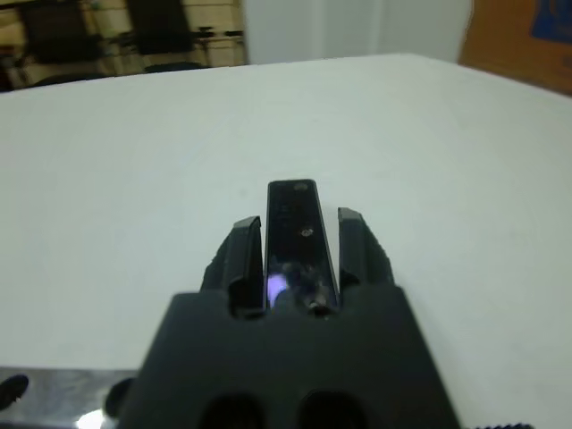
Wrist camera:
Less than 200 millimetres from the camera: is that where point [62, 353] is? Return a boolean.
Answer: True
point [530, 300] further from lens than point [297, 73]
Return a boolean.
Answer: False
At what distance from the camera does point [559, 340] appear (millimeters)? Number only.
Answer: 100
What's the range from the camera to point [260, 142] (millimeters)? Number only.
Answer: 246
